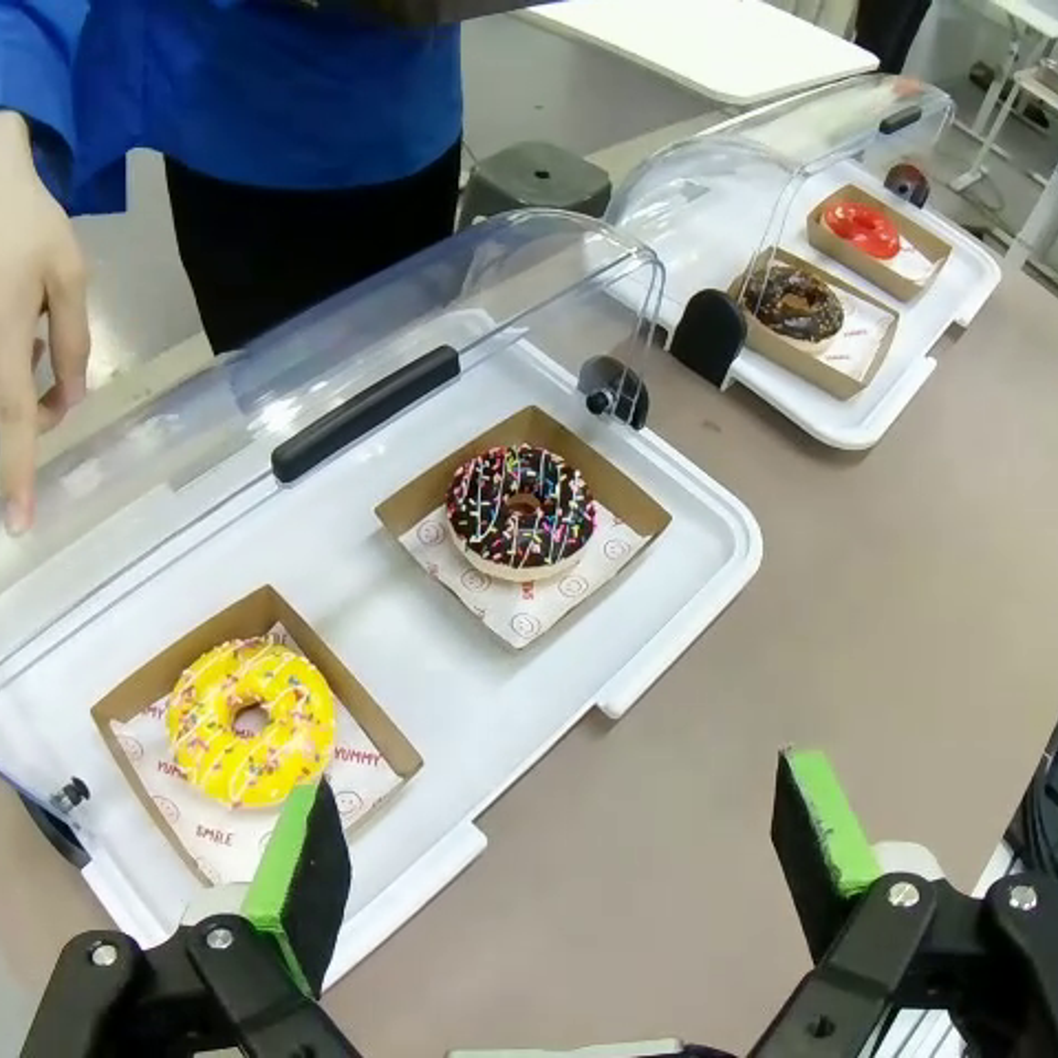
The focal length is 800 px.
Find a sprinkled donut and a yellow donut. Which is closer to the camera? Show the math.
Sprinkled donut: pixel (519, 505), depth ≈ 49.3 cm
Yellow donut: pixel (239, 770), depth ≈ 38.3 cm
Depths: 38.3 < 49.3
Closer: yellow donut
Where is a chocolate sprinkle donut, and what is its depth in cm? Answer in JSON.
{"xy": [787, 298], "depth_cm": 65.9}
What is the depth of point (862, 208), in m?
0.76
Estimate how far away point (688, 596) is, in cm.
50.4
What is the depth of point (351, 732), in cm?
43.2
